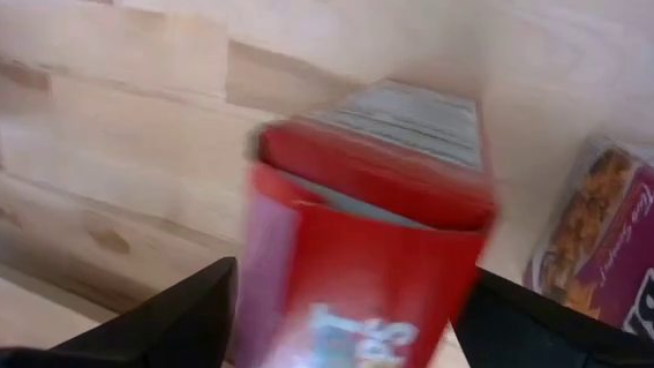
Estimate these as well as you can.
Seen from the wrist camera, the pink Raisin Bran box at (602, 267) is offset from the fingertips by 3.1 in to the right.
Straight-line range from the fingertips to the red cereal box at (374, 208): 1.9 in.
